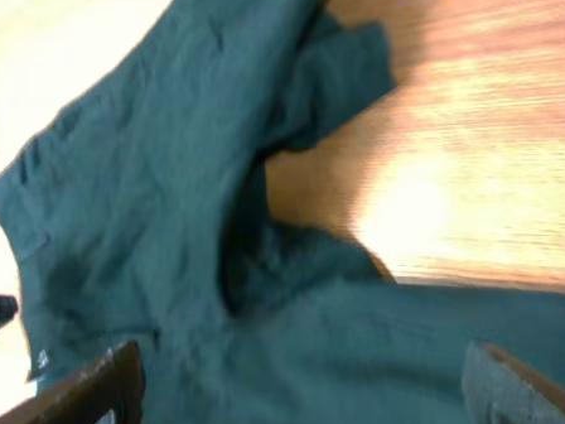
- Find the distance between the point at x=48, y=345 and the camera.
(A) 38.3 cm (B) 19.6 cm
- (A)
- In this picture, how far from the camera is the point at x=237, y=302?
(A) 27.8 cm (B) 142.6 cm (C) 48.0 cm (D) 82.7 cm
- (A)
- The point at x=160, y=67 closer than the point at x=120, y=61?
(A) No (B) Yes
- (B)
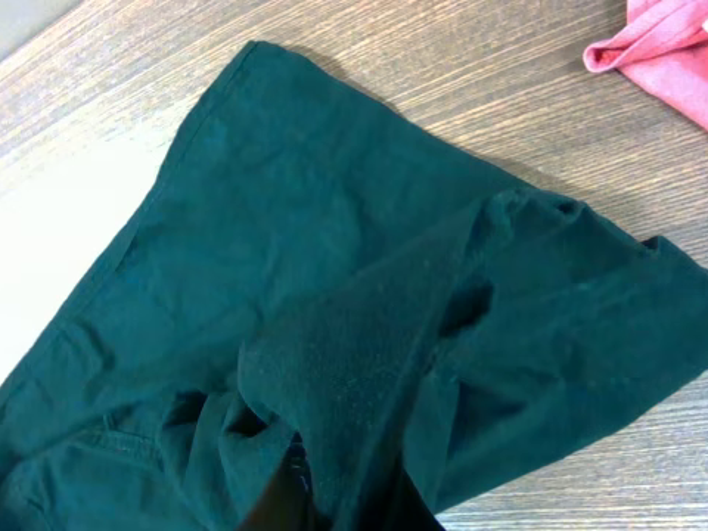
- Find the distance between the point at x=487, y=397 and the camera.
(A) 48.5 cm (B) 5.5 cm (C) 11.4 cm (D) 23.5 cm
- (D)
- In this picture, how far from the camera is the point at x=198, y=323?
(A) 32.3 cm (B) 17.2 cm
- (A)
- The point at x=161, y=196 closer than the point at x=465, y=50?
(A) Yes (B) No
- (B)
